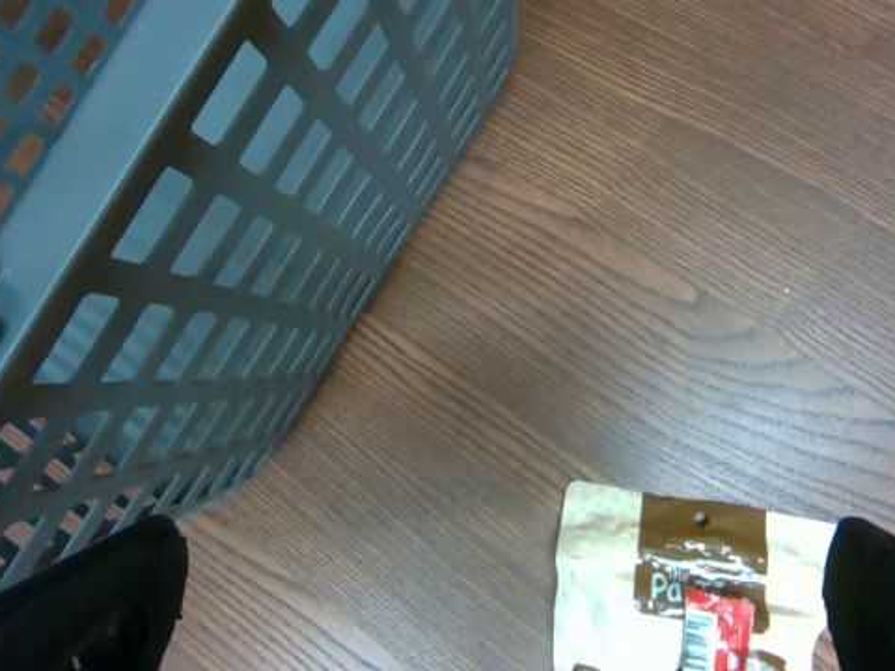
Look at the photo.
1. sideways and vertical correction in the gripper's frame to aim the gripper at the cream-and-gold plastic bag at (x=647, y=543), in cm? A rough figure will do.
Aligning the claw with the cream-and-gold plastic bag at (x=647, y=543) in the tool frame takes 8 cm to the right and 18 cm down.
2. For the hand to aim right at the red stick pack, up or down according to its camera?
In my own camera frame, to point at the red stick pack I have to go down.
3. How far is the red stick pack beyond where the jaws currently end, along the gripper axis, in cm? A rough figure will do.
Along the tool axis, the red stick pack sits beyond the tool tip by 14 cm.
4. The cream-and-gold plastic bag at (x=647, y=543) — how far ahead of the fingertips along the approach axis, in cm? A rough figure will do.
The axial distance from the jaws to the cream-and-gold plastic bag is 18 cm.
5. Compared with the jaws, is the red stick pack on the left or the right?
The side of the gripper that the red stick pack is on is the right.
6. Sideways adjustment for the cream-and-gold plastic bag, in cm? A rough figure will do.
Relative to the jaws, the side-to-side position of the cream-and-gold plastic bag is 8 cm to the right.
